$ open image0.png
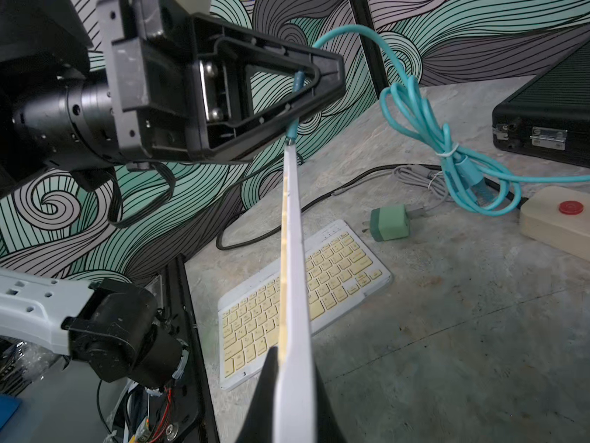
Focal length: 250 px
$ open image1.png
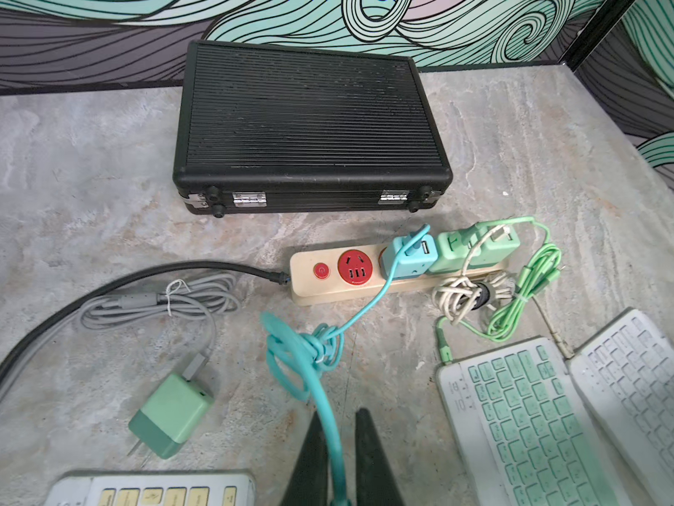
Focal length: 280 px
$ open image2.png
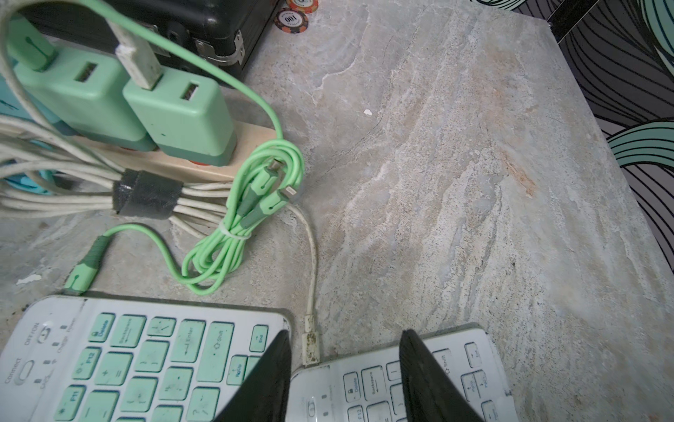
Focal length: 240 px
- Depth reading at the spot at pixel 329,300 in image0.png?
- 319 mm
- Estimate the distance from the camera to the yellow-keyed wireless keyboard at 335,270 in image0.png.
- 348 mm
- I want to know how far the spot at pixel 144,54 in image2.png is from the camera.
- 114 mm
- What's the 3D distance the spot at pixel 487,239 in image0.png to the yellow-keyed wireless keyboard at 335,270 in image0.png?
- 176 mm
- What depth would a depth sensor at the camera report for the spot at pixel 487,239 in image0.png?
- 287 mm
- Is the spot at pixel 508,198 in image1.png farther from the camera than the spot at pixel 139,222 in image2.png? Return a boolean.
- true
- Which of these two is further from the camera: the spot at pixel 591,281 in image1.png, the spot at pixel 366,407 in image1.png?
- the spot at pixel 591,281 in image1.png
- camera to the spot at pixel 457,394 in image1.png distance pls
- 277 mm
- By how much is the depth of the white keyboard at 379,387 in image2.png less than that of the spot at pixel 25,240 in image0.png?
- 302 mm
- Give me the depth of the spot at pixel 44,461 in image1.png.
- 220 mm
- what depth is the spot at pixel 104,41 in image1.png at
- 372 mm
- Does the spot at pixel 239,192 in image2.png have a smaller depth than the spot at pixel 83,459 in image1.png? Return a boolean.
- true
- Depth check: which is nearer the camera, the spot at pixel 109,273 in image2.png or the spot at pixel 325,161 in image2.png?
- the spot at pixel 109,273 in image2.png
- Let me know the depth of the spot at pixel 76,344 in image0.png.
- 251 mm
